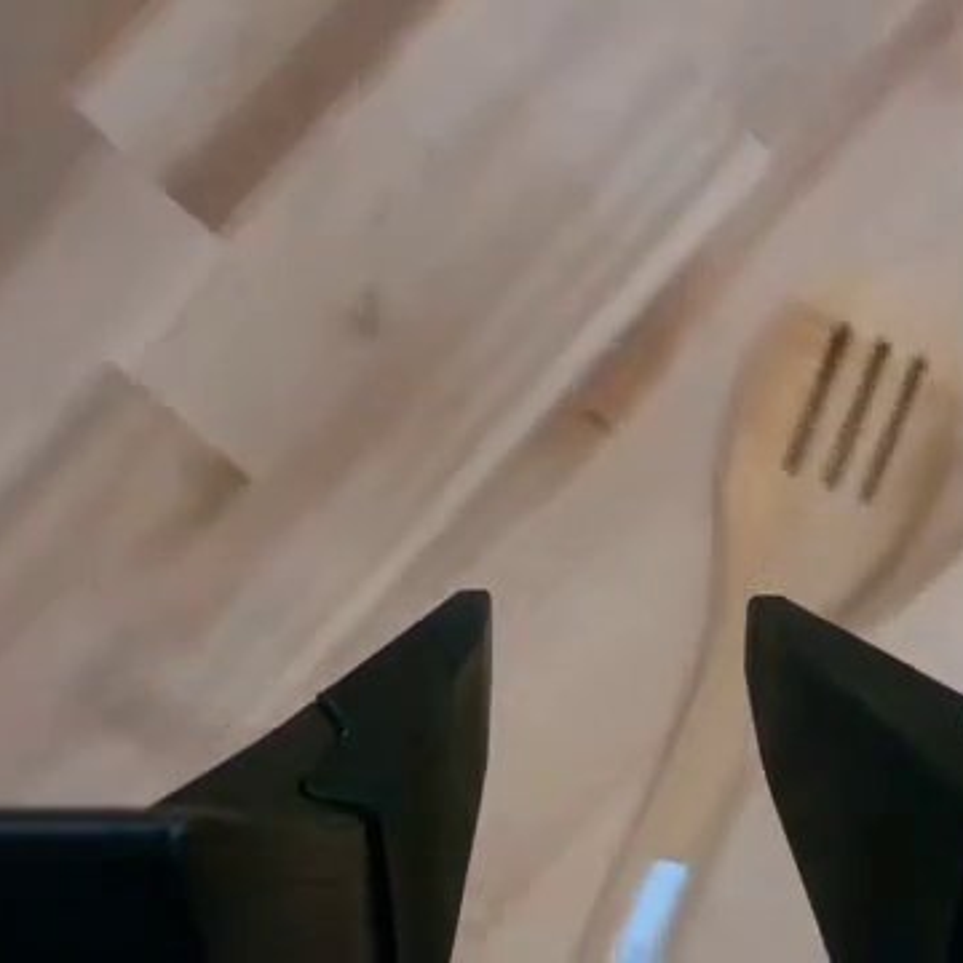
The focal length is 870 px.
Input: Along the gripper's pointing direction, would the spatula at (782, 549) lie beyond a 20 centimetres advance? (yes/no)
Output: No.
Input: In order to align with the spatula at (782, 549), should the arm translate left or right?
Output: Right.
